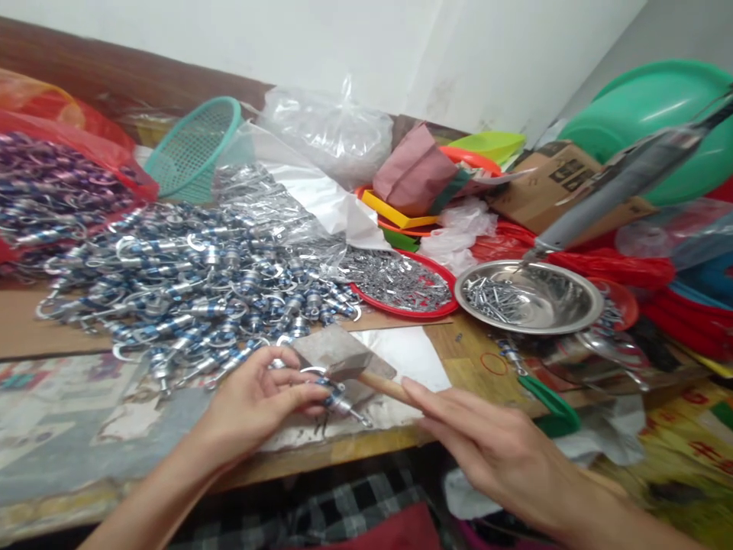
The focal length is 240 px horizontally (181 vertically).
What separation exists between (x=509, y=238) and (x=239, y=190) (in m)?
0.55

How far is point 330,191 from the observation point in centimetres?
46.6

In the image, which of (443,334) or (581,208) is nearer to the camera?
(581,208)

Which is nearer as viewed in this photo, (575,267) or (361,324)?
(361,324)

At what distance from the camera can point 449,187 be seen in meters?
0.42

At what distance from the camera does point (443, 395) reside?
18.6cm

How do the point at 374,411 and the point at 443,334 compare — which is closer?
the point at 374,411

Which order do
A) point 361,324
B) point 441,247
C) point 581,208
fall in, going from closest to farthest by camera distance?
point 581,208
point 361,324
point 441,247

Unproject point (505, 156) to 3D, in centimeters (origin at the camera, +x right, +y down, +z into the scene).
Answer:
(33.9, -38.4, 59.4)

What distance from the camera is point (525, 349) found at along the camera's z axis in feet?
1.29

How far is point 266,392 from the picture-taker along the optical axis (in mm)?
211

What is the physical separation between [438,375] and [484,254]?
35.3cm

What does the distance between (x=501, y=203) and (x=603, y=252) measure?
0.883ft

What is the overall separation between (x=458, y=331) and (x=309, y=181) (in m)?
0.44

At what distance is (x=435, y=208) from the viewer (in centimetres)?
48.8

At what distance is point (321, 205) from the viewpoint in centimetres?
43.8

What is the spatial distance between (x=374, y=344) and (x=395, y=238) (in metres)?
0.35

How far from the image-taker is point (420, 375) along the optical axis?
0.32 m

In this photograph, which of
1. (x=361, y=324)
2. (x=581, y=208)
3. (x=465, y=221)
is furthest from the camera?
(x=465, y=221)

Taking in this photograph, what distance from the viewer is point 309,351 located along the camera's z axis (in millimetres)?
261

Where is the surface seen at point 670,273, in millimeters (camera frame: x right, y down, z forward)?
(552, -3, 434)

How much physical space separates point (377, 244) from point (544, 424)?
1.441 feet

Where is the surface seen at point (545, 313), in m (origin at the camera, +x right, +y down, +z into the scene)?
(0.326, 0.094, 0.438)
